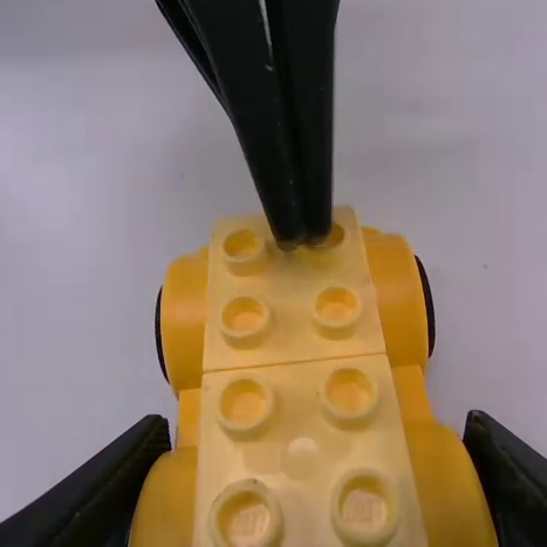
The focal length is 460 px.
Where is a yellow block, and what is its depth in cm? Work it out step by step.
Position in the image: (303, 458)
Opposite edges: (199, 450), (407, 450)
Size in pixels = 407 - 199 = 208 px
Actual size: about 3.1 cm
Depth = focal length * actual size / size in pixels = 460 * 3.1 / 208 = 6.9 cm
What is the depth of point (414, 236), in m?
0.146
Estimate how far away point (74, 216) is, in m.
0.161
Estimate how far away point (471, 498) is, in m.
0.070
